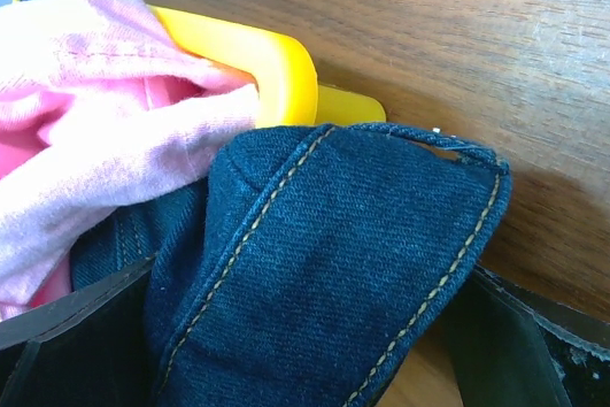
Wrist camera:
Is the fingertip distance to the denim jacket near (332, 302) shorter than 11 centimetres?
yes

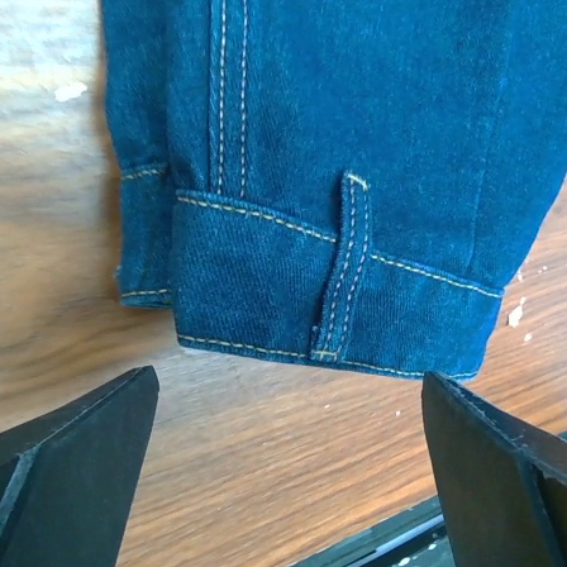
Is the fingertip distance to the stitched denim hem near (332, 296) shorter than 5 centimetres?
yes

